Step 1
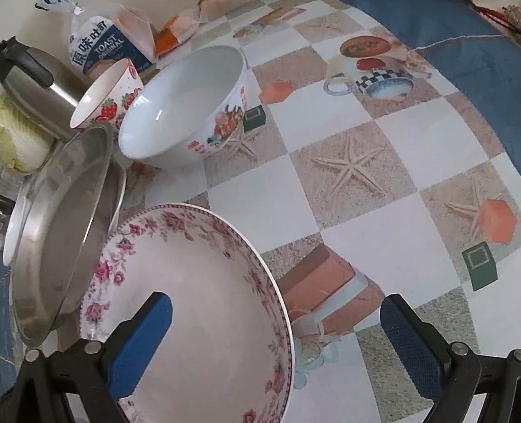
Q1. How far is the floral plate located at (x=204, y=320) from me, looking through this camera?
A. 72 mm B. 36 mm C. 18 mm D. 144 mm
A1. D.

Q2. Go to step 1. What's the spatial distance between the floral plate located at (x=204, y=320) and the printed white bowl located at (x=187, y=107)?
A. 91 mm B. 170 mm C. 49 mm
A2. B.

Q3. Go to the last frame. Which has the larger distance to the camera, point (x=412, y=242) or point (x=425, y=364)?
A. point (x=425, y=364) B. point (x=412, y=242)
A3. B.

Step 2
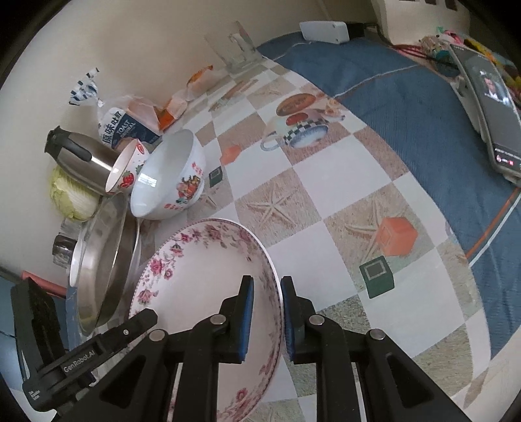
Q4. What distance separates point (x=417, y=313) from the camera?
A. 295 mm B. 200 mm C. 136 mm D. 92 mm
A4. D.

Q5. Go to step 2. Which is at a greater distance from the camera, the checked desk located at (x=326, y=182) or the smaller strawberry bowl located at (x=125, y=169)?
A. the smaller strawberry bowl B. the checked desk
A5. A.

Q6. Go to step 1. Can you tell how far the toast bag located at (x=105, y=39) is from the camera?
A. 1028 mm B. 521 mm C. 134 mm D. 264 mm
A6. D.

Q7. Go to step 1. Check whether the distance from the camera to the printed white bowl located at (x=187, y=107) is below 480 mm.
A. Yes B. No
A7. A.

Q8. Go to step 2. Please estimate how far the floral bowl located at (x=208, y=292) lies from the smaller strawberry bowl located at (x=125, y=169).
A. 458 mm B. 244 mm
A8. B.

